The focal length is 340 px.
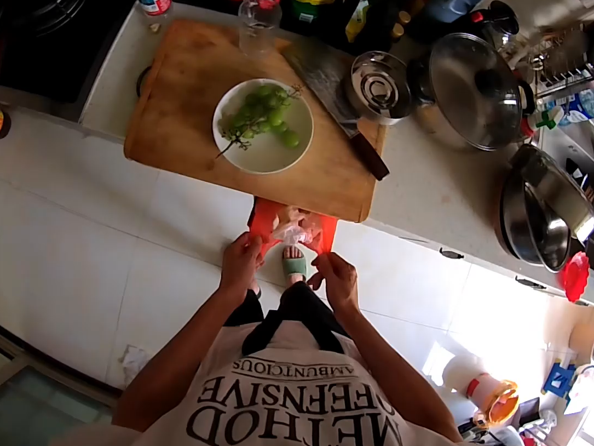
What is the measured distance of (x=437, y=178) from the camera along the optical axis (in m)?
0.71

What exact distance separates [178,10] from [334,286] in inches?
25.18

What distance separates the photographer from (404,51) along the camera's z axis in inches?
29.38

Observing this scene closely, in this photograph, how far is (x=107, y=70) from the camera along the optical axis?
22.65 inches

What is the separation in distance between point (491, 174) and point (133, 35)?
2.832 ft

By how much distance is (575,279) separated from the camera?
771 millimetres

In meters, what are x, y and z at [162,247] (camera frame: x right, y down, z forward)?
(-0.635, 0.118, 1.509)

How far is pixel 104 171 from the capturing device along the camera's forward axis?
1.39m

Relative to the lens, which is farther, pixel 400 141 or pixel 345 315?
pixel 400 141

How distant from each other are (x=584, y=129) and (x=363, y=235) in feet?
3.52

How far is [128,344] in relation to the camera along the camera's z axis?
1.31m

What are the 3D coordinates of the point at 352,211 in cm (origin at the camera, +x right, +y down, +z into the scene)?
(10.5, -2.2, 63.7)

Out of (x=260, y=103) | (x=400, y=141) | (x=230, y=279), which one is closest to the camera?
(x=230, y=279)

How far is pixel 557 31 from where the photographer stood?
0.54 meters

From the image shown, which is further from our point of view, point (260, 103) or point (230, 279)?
point (260, 103)

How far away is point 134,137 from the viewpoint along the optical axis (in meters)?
0.57

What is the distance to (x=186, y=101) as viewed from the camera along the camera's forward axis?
1.906ft

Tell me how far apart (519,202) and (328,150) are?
415 mm

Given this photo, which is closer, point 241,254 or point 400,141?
point 241,254

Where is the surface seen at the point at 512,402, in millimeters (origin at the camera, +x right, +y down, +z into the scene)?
(1212, 994, 1386)

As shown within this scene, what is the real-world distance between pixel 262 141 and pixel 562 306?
2443 mm

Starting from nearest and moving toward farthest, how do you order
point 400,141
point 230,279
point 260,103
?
1. point 230,279
2. point 260,103
3. point 400,141

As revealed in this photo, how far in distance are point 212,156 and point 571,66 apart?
80.6 cm
